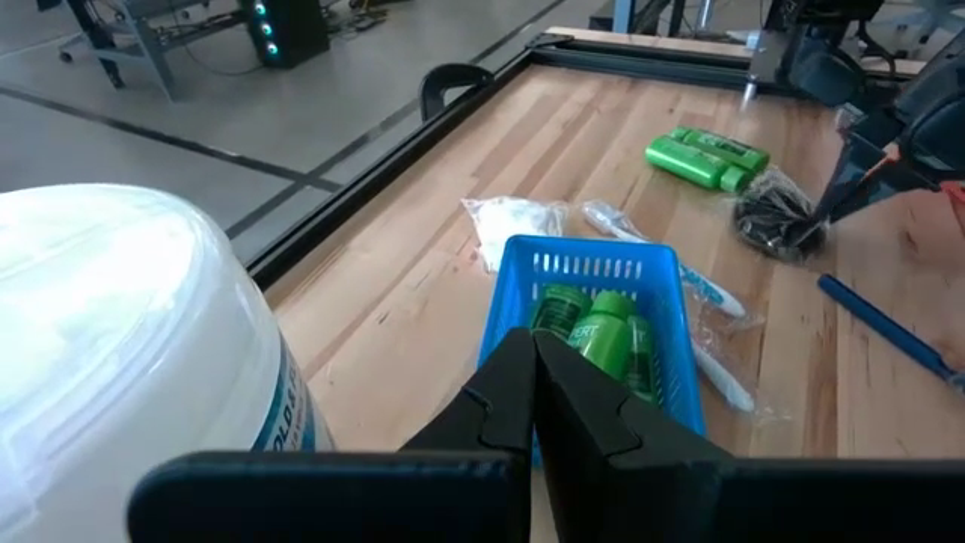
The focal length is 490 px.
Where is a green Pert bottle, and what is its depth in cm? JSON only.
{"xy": [671, 156], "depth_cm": 48.6}
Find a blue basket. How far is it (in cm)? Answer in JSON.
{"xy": [594, 264], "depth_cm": 34.0}
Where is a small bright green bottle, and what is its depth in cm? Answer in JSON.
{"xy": [748, 157], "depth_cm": 47.4}
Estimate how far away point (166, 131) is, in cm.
276.6
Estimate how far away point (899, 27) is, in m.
3.071
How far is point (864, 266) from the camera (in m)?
0.386
